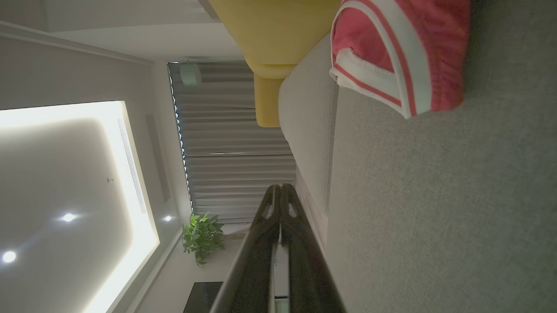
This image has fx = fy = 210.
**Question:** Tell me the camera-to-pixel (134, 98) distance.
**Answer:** about 2.94 meters

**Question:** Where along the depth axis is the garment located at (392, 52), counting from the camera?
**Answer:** about 0.13 meters

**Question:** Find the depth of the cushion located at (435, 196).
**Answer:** about 0.15 meters

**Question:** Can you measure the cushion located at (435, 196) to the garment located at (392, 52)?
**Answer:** about 0.10 meters

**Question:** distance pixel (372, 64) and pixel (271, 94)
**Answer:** about 2.68 meters

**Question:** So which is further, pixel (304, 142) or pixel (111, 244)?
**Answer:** pixel (111, 244)

